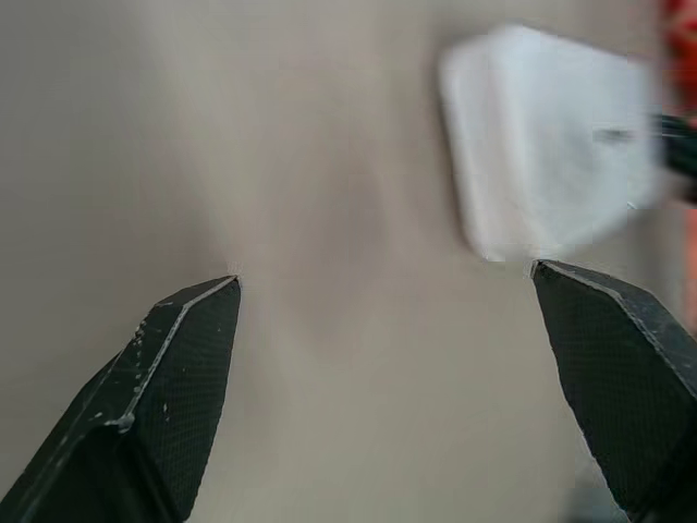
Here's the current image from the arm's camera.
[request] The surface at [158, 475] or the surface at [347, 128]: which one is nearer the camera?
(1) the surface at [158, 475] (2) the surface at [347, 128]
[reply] (1) the surface at [158, 475]
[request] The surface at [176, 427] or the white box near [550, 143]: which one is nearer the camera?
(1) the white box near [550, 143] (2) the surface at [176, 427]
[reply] (2) the surface at [176, 427]
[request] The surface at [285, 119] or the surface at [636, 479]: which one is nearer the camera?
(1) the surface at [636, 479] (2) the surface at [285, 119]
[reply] (1) the surface at [636, 479]
